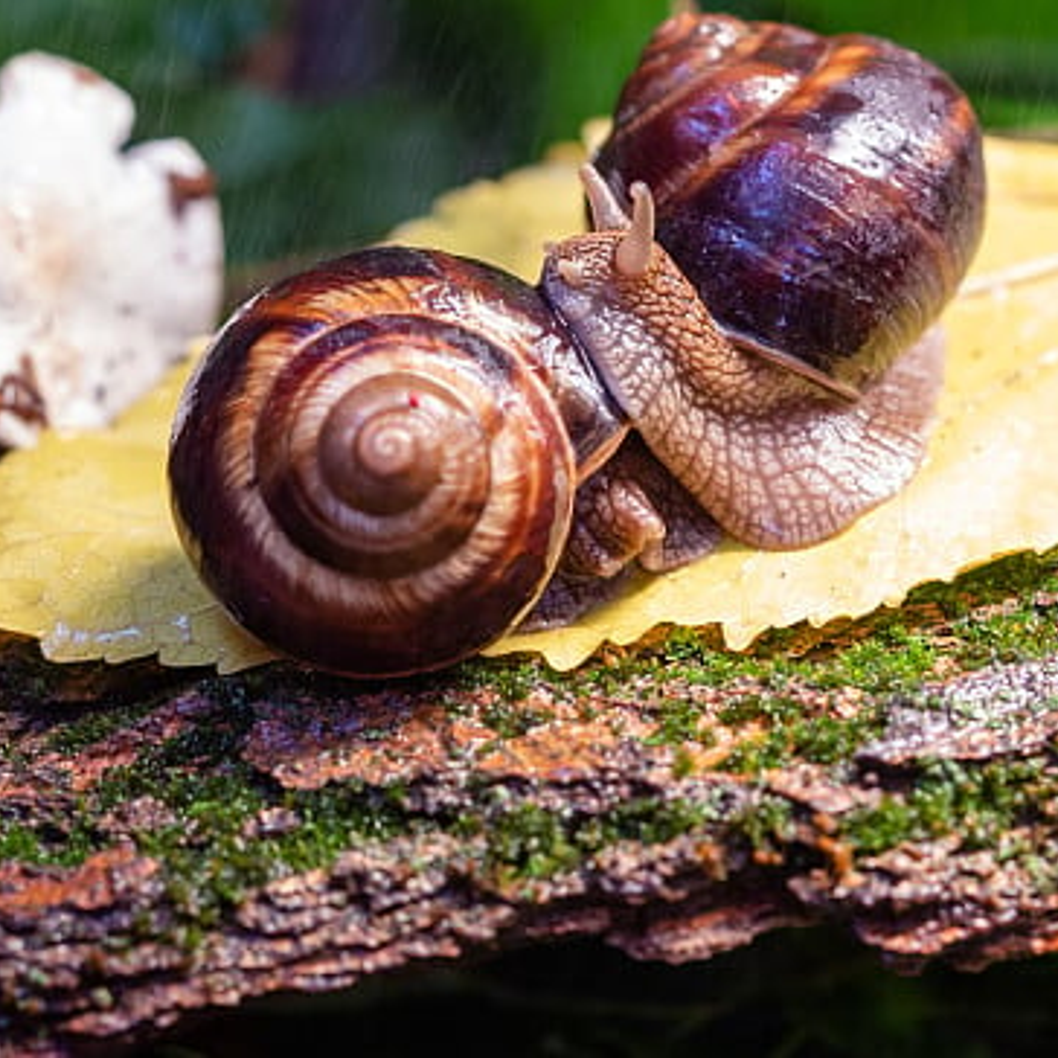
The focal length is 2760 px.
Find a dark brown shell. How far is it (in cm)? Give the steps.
Position in the image: (385, 457)
Edges: (222, 603), (547, 306)
Size in the image = √((547 - 222)² + (603 - 306)²) = 440 px
True size ≈ 3.7 cm
Depth = focal length × true size / size in the image = 2760 × 3.7 / 440 = 23.2 cm
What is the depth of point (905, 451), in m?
0.26
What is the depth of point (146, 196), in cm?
29.6
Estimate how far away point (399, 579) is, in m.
0.23
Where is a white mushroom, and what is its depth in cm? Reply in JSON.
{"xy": [33, 251], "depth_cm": 28.7}
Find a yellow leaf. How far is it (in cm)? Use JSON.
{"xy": [983, 478], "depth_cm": 25.7}
